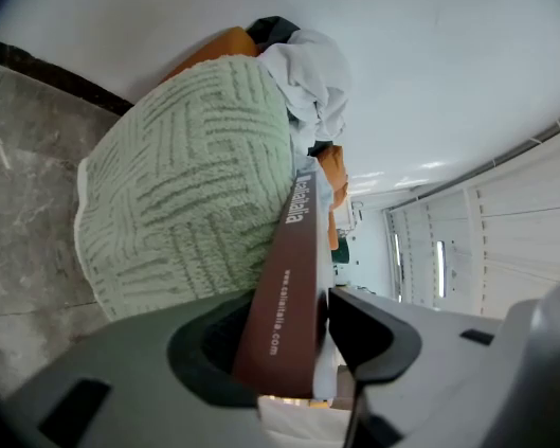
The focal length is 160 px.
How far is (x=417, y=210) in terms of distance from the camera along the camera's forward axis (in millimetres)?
3398

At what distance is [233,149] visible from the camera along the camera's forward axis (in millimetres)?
126

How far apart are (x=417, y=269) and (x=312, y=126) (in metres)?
5.501

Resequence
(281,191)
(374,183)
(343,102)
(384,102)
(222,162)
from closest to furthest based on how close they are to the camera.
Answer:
(222,162)
(281,191)
(343,102)
(384,102)
(374,183)

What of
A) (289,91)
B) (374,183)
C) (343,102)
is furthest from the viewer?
(374,183)

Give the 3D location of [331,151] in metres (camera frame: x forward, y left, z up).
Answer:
(0.610, -0.216, 0.304)

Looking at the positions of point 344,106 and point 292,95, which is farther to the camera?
point 344,106

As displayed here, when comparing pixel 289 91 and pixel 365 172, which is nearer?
pixel 289 91

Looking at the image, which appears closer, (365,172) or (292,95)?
(292,95)

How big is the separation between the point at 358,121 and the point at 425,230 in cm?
427.9

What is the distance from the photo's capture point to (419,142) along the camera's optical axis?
2.334 ft

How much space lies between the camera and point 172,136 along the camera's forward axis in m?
0.116

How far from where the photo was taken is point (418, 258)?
11.847 feet

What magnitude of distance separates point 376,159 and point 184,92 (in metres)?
1.208

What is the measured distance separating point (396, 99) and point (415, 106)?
0.403 feet

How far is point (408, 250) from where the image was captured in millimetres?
4256

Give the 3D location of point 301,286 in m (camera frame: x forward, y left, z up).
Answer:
(0.094, -0.012, -0.038)

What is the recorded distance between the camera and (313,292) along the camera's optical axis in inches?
3.47

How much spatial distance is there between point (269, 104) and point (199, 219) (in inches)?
5.78

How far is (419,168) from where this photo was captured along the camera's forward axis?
1.193 m

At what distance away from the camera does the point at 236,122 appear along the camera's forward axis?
12.8 cm

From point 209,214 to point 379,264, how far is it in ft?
21.533

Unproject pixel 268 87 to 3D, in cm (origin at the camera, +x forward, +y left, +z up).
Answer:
(15.5, 1.8, 16.4)
